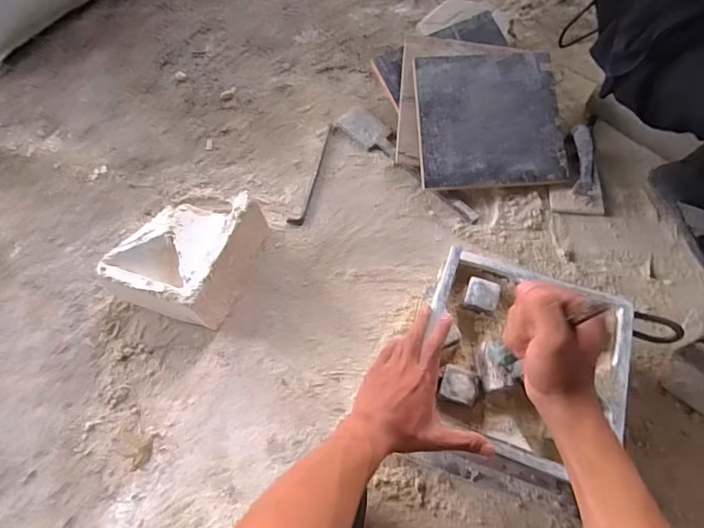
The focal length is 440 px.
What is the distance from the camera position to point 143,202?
2.646 feet

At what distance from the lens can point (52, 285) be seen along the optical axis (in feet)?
2.38

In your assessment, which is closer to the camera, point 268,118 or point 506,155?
point 506,155

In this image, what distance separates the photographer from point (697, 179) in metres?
0.72

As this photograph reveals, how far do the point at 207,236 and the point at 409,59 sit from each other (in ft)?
1.60

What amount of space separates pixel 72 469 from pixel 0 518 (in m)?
0.10

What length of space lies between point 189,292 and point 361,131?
0.44 m

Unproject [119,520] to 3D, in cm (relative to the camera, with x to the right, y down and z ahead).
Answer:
(-29.5, 32.4, 55.7)

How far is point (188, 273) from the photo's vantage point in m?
0.62

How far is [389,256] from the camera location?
72.8cm

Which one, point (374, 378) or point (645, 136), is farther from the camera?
point (645, 136)

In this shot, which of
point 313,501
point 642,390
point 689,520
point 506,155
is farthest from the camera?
point 506,155

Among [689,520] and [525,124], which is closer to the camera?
[689,520]

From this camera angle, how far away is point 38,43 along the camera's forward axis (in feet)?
3.37

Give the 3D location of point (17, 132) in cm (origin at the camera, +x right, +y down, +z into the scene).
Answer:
(-68.4, -26.8, 89.8)

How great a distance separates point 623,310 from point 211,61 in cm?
91.6

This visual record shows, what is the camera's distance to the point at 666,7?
583mm

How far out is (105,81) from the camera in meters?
0.95

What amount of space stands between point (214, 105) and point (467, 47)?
511 millimetres

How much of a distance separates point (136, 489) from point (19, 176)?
0.64 metres

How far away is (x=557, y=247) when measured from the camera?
724mm

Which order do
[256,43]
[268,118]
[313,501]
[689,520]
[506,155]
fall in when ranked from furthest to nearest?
[256,43] > [268,118] > [506,155] > [689,520] > [313,501]

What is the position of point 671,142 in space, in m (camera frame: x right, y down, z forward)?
(0.543, -0.207, 0.763)
